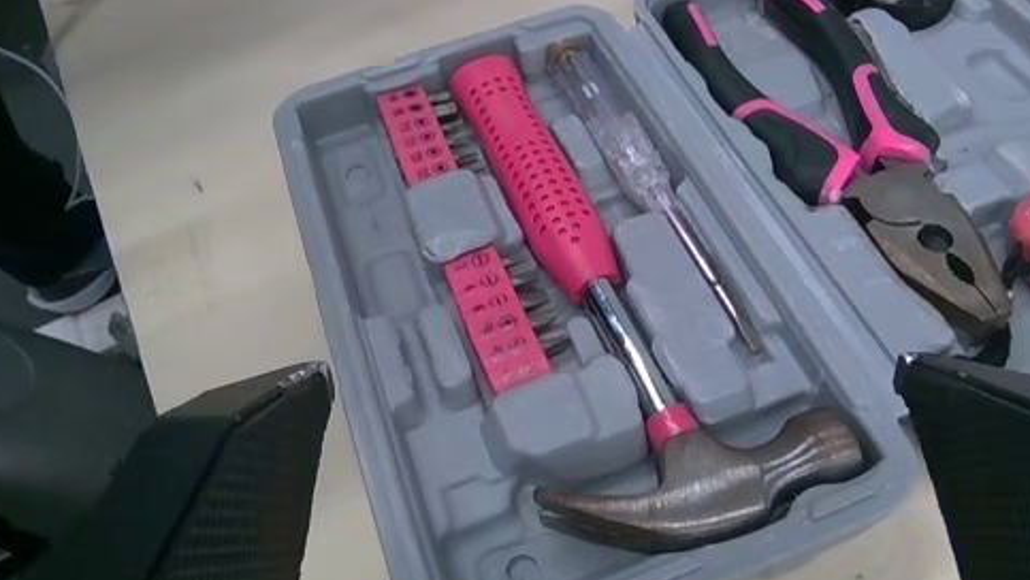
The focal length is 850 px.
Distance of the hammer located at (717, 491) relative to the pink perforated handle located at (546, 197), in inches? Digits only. 3.9
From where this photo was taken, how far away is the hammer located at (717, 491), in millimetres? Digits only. 194
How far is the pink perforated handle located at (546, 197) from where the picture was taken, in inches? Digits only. 9.7
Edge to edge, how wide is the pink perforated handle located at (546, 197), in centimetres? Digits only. 2.2
